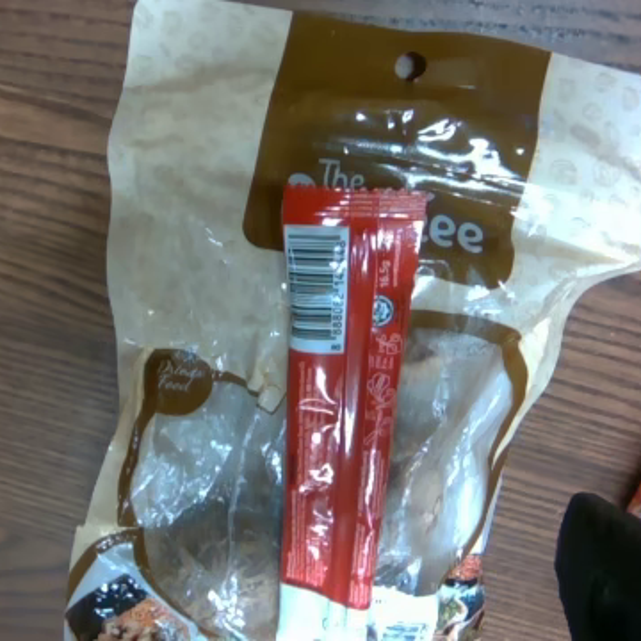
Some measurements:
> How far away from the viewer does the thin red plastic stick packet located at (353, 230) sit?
About 13.8 centimetres.
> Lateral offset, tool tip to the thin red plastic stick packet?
2.7 centimetres to the right to line up with the thin red plastic stick packet.
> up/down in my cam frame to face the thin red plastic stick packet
Up, toward the thin red plastic stick packet.
